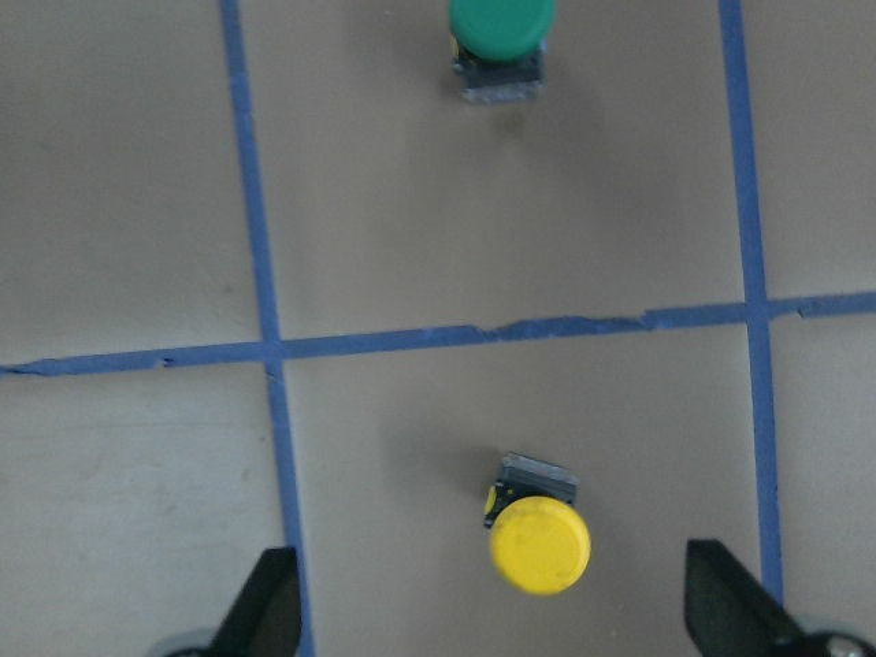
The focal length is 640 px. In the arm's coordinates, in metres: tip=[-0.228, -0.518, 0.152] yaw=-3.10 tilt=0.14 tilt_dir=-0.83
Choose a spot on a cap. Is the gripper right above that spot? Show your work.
Cap: at (539, 539)
Where the gripper would land: (495, 443)
Gap right in the image ≈ 0.017 m
Gap up in the image ≈ -0.026 m
Image right, in the arm's axes = (cos(yaw), sin(yaw)) = (cos(-3.10), sin(-3.10)) = (-0.999, -0.042)
Image up, in the arm's axes = (-sin(yaw), cos(yaw)) = (0.042, -0.999)
Move = gap right × image right + gap up × image up = 0.017 × (-0.999, -0.042) + (-0.026) × (0.042, -0.999) = (-0.018, 0.025) m
Goal = tip + move = (-0.228, -0.518) + (-0.018, 0.025) = (-0.246, -0.493) m
Distance to move = √((-0.018)² + 0.025²) = 0.031 m
Lined up (within 0.02 m)? 0.031 ≥ 0.02, so no
